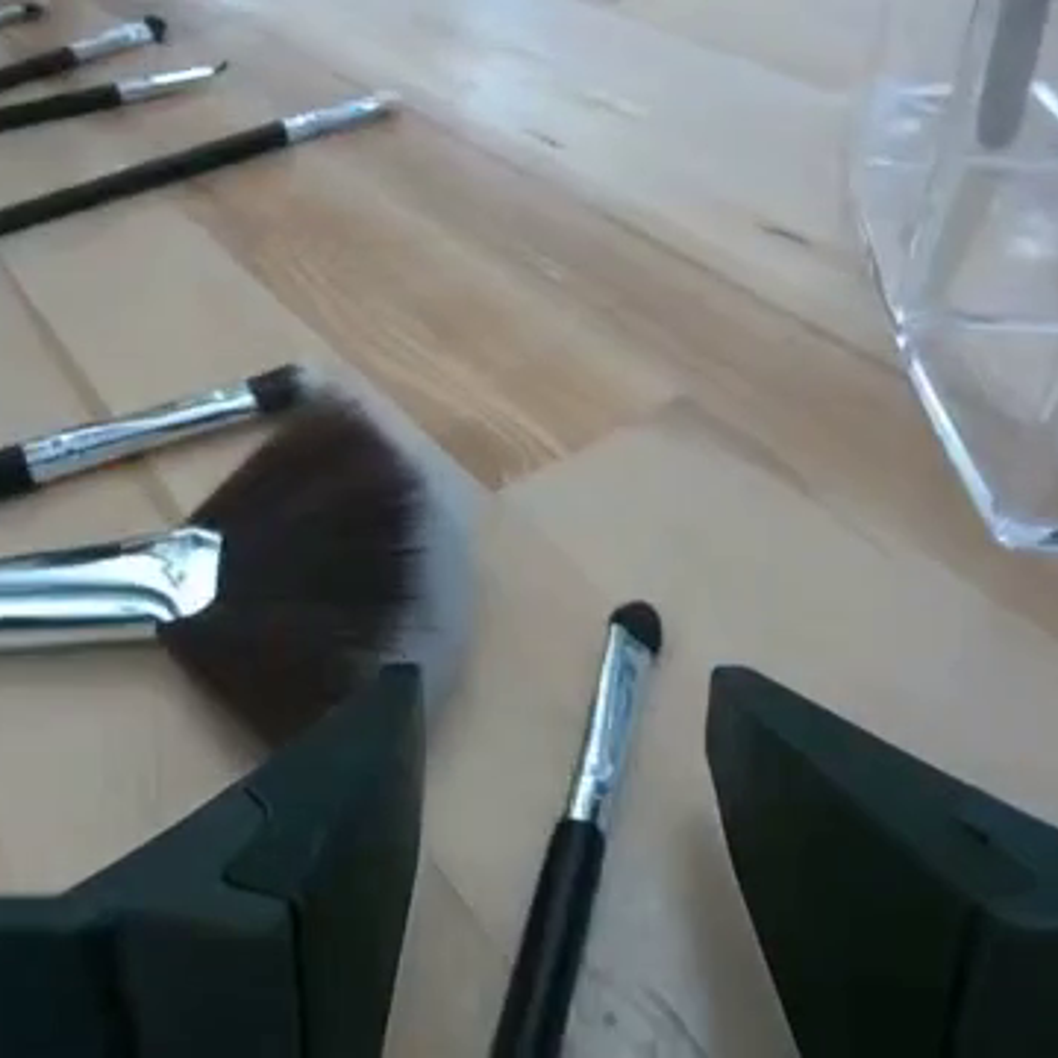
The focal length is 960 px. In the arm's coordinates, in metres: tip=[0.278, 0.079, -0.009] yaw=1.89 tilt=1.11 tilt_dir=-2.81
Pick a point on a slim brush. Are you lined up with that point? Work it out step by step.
Slim brush: at (583, 771)
Spot straight below the gripper: (563, 765)
Gap right in the image: about 0.002 m
Gap up in the image: about -0.001 m
Image right, in the arm's axes = (cos(yaw), sin(yaw)) = (cos(1.89), sin(1.89)) = (-0.314, 0.949)
Image up, in the arm's axes = (-sin(yaw), cos(yaw)) = (-0.949, -0.314)
Move = gap right * image right + gap up * image up = 0.002 * (-0.314, 0.949) + (-0.001) * (-0.949, -0.314) = (0.000, 0.002) m
Goal = tip + move = (0.278, 0.079) + (0.000, 0.002) = (0.278, 0.081) m
Distance to move = sqrt(0.000^2 + 0.002^2) = 0.002 m
Lined up (within 0.02 m)? 0.002 < 0.02, so yes
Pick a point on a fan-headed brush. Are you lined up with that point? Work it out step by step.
Fan-headed brush: at (63, 601)
Spot straight below the gripper: (563, 765)
Gap right in the image: about -0.070 m
Gap up in the image: about 0.024 m
Image right, in the arm's axes = (cos(yaw), sin(yaw)) = (cos(1.89), sin(1.89)) = (-0.314, 0.949)
Image up, in the arm's axes = (-sin(yaw), cos(yaw)) = (-0.949, -0.314)
Move = gap right * image right + gap up * image up = -0.070 * (-0.314, 0.949) + 0.024 * (-0.949, -0.314) = (-0.001, -0.074) m
Goal = tip + move = (0.278, 0.079) + (-0.001, -0.074) = (0.277, 0.005) m
Distance to move = sqrt((-0.001)^2 + (-0.074)^2) = 0.074 m
Lined up (within 0.02 m)? 0.074 >= 0.02, so no
